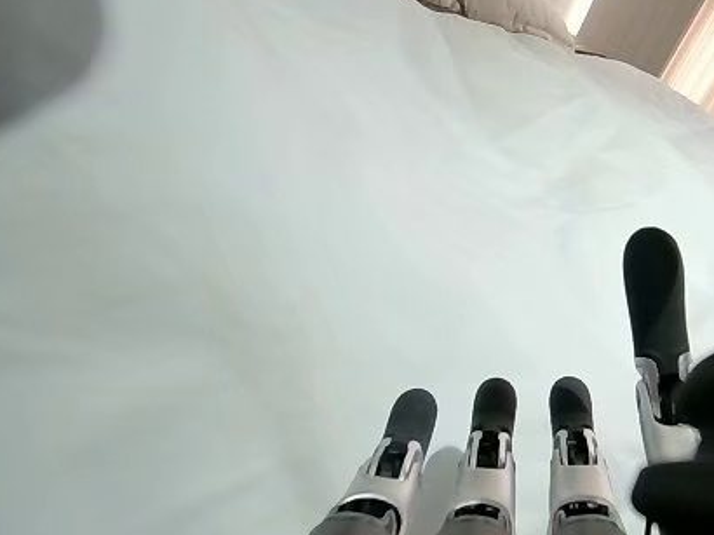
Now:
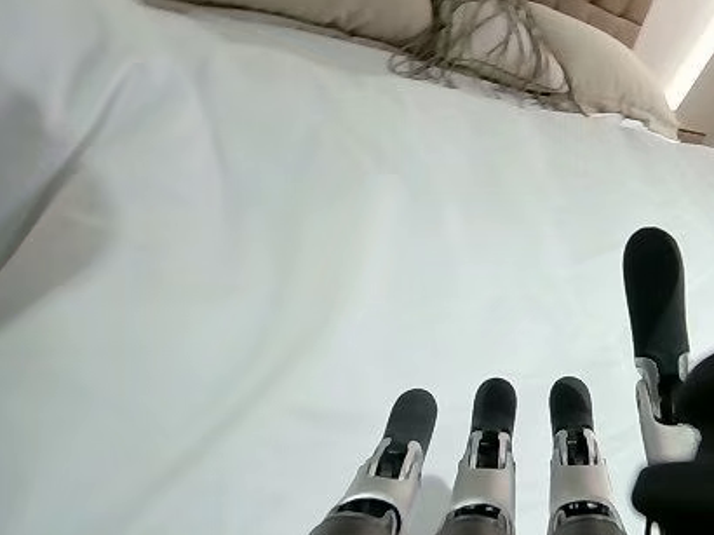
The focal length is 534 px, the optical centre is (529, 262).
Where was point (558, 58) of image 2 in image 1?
out of view
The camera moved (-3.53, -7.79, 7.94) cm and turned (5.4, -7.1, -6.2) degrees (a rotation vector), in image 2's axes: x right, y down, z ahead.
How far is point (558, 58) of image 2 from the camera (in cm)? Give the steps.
Match in image 1: out of view, so can't triangulate
Depth by eye ≈ 121.6 cm
